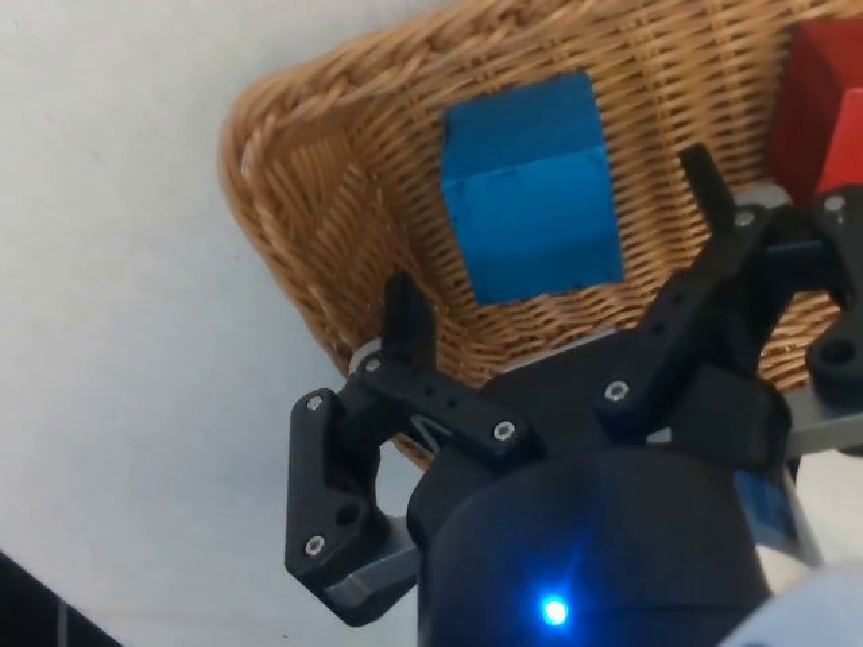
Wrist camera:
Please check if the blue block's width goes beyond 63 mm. no
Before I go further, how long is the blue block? 68 mm
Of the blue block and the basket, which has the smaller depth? the blue block
